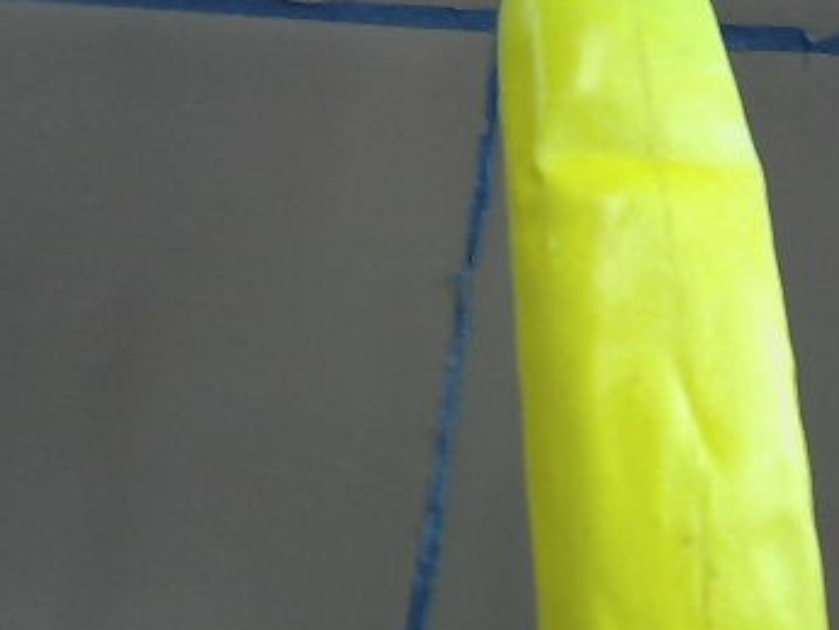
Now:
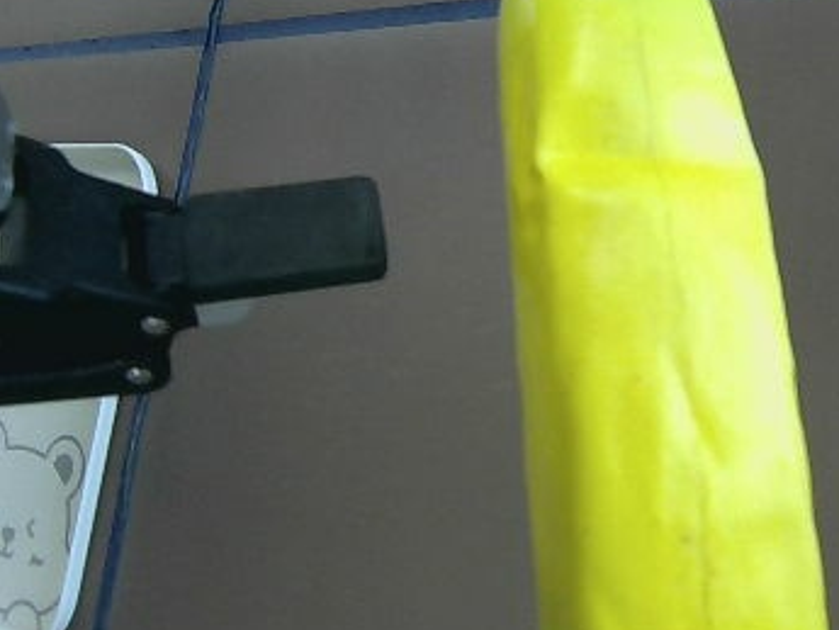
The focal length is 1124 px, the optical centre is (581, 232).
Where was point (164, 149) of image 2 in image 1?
out of view
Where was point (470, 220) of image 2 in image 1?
[67, 200]
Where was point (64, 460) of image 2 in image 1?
out of view
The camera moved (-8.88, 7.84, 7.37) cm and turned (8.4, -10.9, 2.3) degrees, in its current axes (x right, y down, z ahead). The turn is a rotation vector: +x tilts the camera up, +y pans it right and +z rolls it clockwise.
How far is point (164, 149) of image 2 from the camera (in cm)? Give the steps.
Match in image 1: out of view, so can't triangulate
Depth: about 60.2 cm
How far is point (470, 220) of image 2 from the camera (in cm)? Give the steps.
Match in image 1: (67, 200)
Lens distortion: small
Corrected for the turn = (67, 200) rotated by (-8.4, 10.9, -2.3) degrees = (307, 378)
Parallax in x = 307 - 470 = -163 px
Pixels from centre = 307 - 581 = -274 px
Depth = (focal length * move right - pixels from centre * move ahead) / parallax = (1124 * (-8.88) - (-274) * 7.37) / (-163) = (-9981.12 - (-2019.38)) / (-163) = -7961.74 / (-163) = 48.8 cm
